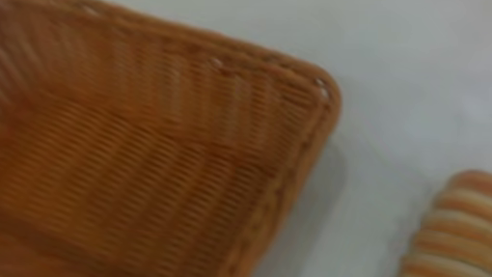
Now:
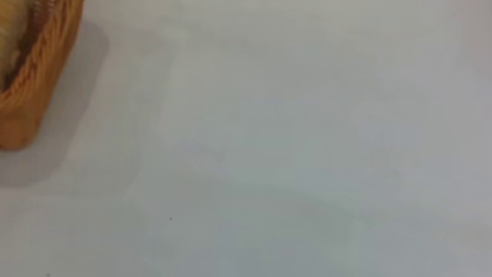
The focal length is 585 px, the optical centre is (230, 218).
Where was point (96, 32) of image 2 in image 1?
[332, 162]
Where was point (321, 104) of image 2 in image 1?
out of view
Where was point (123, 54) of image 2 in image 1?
[362, 200]
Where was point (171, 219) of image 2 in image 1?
out of view
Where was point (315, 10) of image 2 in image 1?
out of view
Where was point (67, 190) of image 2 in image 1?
out of view
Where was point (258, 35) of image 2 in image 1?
out of view
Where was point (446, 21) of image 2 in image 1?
out of view
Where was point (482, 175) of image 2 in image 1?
out of view
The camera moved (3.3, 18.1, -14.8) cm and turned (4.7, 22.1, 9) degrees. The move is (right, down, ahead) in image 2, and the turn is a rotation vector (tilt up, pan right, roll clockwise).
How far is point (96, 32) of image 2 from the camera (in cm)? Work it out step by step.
Match in image 1: (332, 162)
Lens distortion: small
Corrected for the turn = (332, 162) rotated by (-4.7, -22.1, -9) degrees = (98, 213)
Shift in y = 213 - 32 = 181 px
Pixels from centre = 213 - 218 = -5 px
Depth = (focal length * move down - pixels from centre * move ahead) / shift = (585 * 18.1 - (-5) * (-14.8)) / 181 = (10588.5 - 74) / 181 = 10514.5 / 181 = 58.1 cm
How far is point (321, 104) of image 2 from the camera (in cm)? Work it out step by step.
Match in image 1: out of view, so can't triangulate
Depth ~ 56.5 cm
